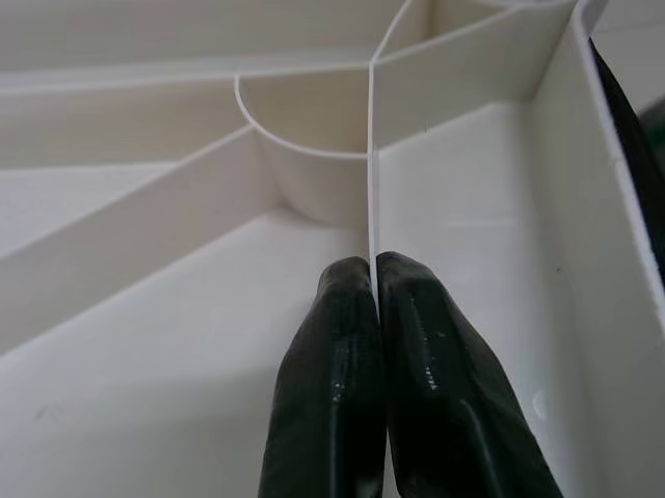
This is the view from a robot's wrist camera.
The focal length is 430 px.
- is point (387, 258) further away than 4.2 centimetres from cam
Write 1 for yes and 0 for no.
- 1
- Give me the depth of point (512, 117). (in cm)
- I'd say 13.5 centimetres.
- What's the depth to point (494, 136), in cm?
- It's roughly 13.6 centimetres from the lens.
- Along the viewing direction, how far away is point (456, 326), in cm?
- Point (456, 326) sits about 6.6 centimetres away.
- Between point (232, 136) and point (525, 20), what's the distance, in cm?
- Around 9.7 centimetres, point to point.
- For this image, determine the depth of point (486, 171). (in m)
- 0.134 metres or so.
